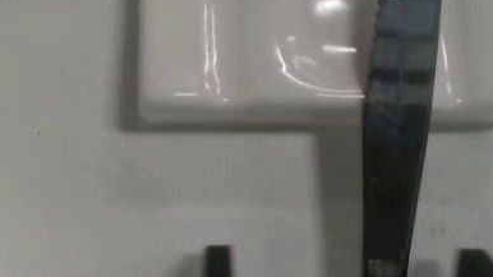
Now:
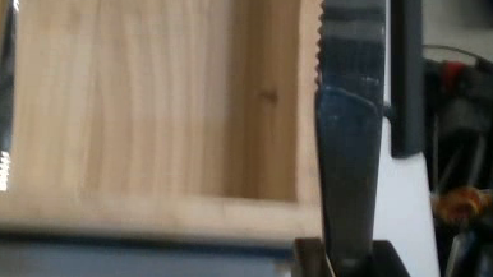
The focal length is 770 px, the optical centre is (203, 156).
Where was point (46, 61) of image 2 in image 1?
out of view
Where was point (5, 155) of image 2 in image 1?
out of view
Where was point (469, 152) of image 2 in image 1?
out of view
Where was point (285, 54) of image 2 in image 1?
out of view
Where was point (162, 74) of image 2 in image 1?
out of view
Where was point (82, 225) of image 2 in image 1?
out of view
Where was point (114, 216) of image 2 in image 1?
out of view
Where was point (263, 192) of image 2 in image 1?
out of view
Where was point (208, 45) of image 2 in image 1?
out of view
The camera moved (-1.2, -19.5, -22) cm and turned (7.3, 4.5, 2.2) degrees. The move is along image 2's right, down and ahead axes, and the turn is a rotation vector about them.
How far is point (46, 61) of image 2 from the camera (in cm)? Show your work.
Same point in image 1: out of view, so can't triangulate
Depth ~ 47.2 cm
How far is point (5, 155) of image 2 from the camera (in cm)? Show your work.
Same point in image 1: out of view, so can't triangulate
Depth ~ 45.4 cm
